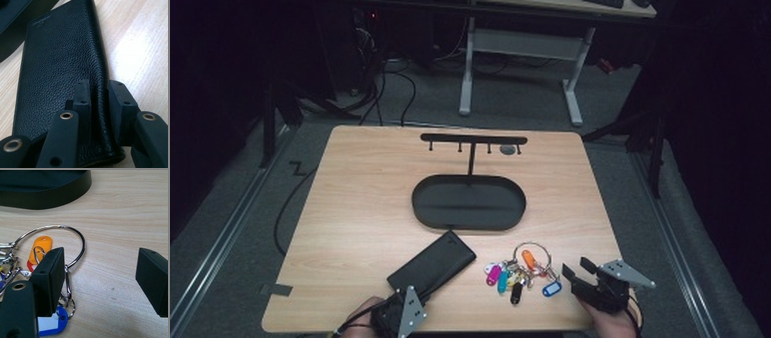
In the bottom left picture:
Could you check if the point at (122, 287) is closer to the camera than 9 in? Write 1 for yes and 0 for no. 1
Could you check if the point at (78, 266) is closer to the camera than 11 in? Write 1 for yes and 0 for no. 1
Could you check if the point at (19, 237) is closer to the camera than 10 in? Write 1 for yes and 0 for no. 1
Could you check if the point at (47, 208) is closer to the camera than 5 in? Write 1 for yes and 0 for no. 0
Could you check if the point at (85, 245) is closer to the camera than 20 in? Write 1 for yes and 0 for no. 1
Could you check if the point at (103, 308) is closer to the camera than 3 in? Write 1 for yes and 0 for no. 0
